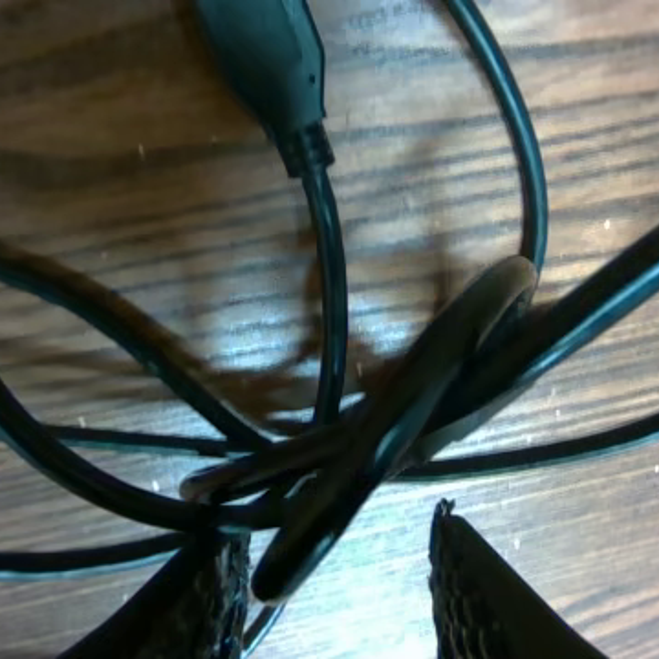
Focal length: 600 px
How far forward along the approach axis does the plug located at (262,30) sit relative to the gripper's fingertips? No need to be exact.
3cm

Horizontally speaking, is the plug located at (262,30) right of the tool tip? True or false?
false

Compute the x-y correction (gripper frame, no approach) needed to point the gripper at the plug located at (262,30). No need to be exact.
left by 1cm, then up by 7cm

